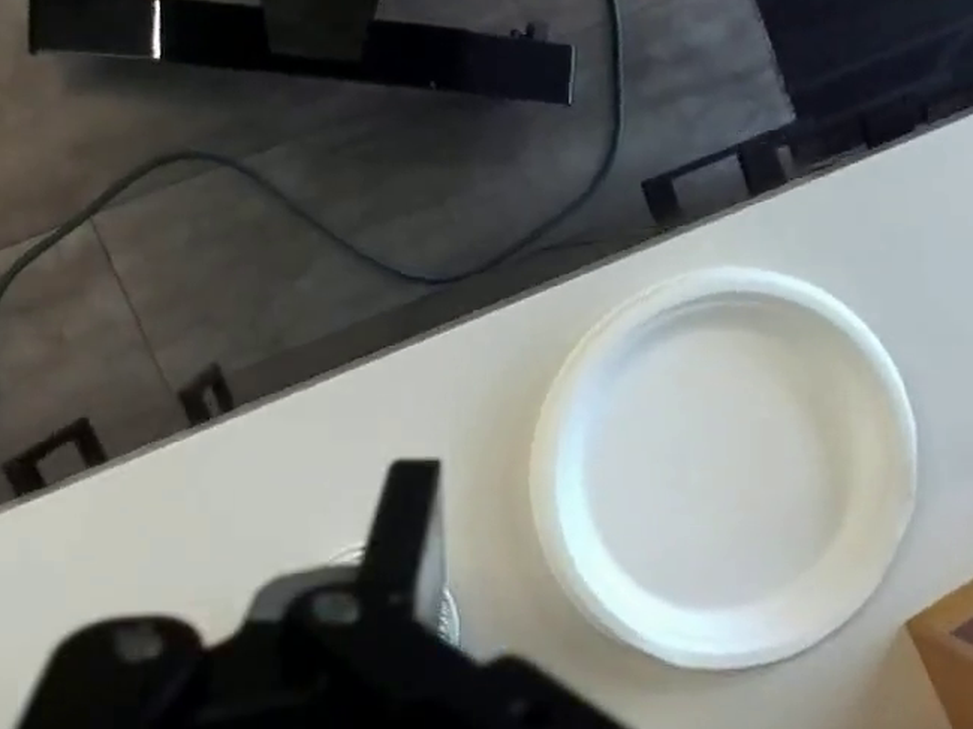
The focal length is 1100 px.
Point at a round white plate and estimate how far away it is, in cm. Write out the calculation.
Location: (723, 431)
Edges: (644, 650), (804, 282)
Size in the image = √((804 − 644)² + (650 − 282)²) = 401 px
Actual size ≈ 22.1 cm
Distance = focal length × actual size / size in the image = 1100 × 22.1 / 401 = 60.6 cm
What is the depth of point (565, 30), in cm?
149.3
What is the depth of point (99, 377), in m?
1.43
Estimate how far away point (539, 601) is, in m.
0.61
